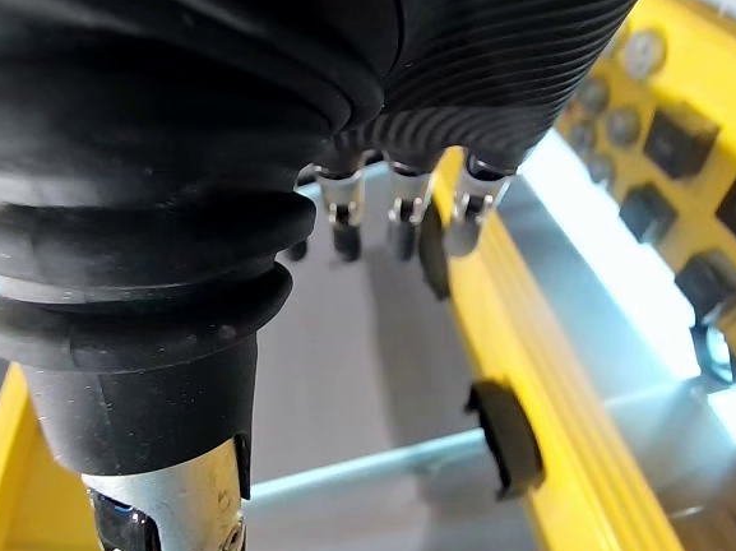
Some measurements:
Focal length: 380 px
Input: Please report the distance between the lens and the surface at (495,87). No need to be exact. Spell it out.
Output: Three inches.
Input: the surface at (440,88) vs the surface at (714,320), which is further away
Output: The surface at (714,320).
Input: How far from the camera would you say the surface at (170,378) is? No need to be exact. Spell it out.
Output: Three inches.
